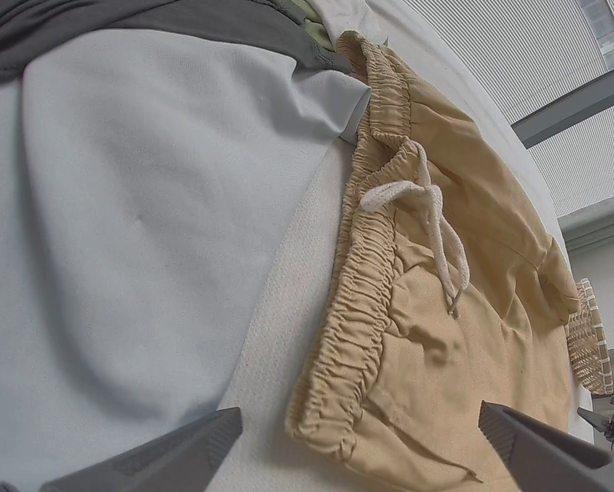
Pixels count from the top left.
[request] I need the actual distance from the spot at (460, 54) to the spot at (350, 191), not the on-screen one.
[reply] I get 127.7 cm.
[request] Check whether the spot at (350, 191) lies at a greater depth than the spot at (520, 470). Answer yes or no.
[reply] Yes.
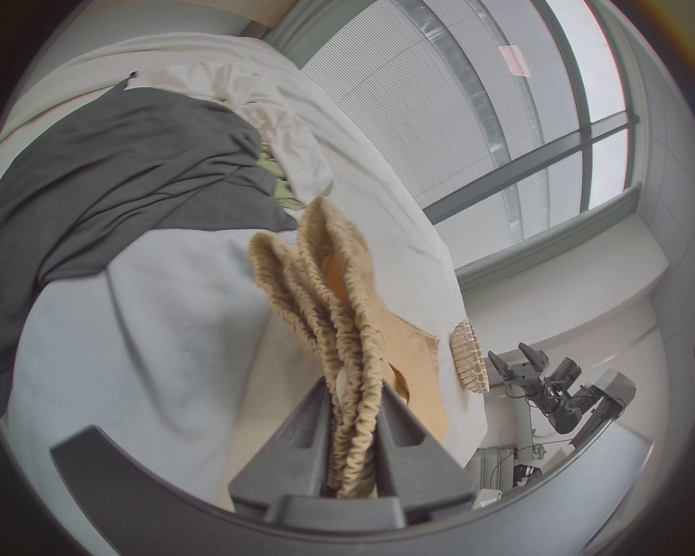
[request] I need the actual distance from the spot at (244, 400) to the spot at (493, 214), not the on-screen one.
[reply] I get 182.7 cm.
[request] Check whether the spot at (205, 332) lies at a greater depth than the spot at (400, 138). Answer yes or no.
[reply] No.
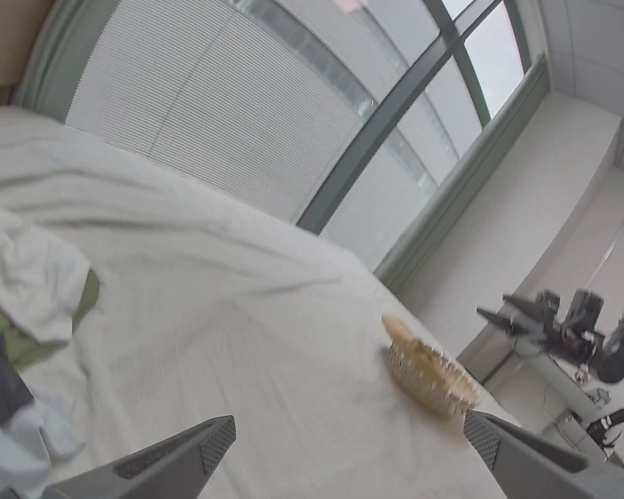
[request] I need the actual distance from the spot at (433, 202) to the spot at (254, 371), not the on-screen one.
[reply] I get 182.0 cm.
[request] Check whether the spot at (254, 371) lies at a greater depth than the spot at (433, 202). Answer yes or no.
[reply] No.
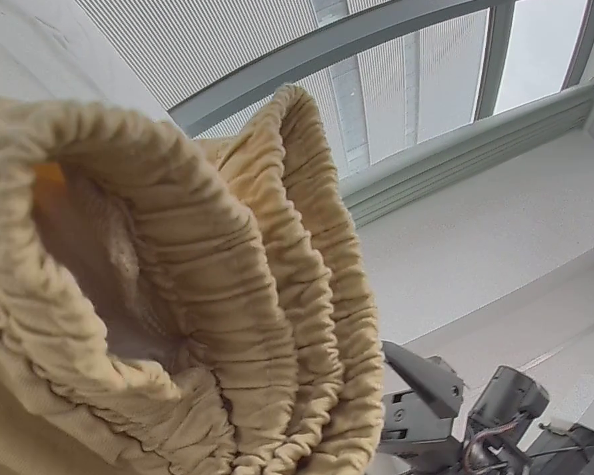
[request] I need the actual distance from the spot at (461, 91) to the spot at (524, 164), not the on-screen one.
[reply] I get 77.3 cm.
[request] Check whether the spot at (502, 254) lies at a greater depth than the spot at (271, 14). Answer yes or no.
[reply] Yes.
